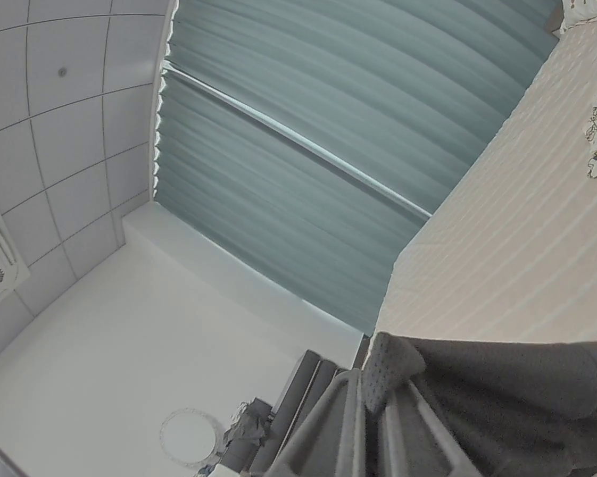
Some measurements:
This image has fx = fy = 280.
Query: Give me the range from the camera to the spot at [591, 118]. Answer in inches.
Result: Roughly 15.0 in from the viewpoint.
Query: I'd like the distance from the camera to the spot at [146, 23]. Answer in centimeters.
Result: Depth: 175.5 cm.
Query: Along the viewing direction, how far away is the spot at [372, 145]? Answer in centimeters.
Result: The depth is 174.1 cm.
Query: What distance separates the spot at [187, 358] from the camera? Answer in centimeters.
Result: Roughly 252.3 cm from the viewpoint.
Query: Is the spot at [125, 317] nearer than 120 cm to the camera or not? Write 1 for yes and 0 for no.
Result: 0
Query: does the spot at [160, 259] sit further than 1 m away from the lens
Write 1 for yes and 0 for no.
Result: 1
